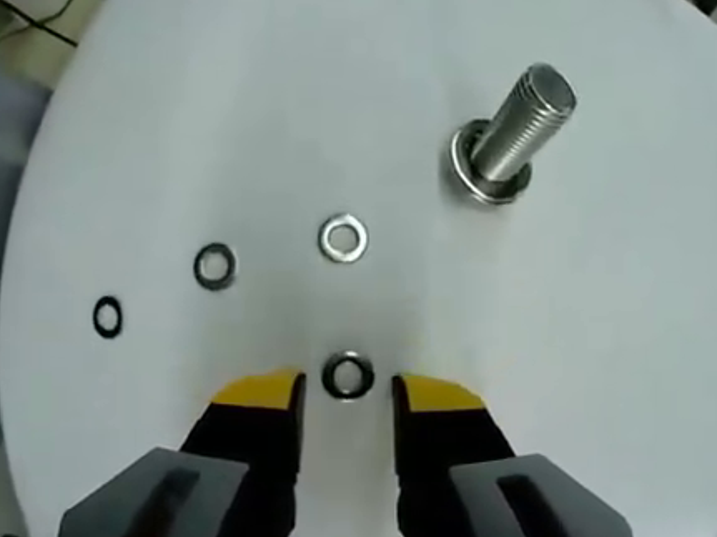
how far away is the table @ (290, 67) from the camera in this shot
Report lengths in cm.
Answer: Approximately 16.2 centimetres.
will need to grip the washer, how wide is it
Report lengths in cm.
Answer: Approximately 2.0 centimetres.
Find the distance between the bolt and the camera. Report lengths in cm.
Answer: Approximately 9.9 centimetres.
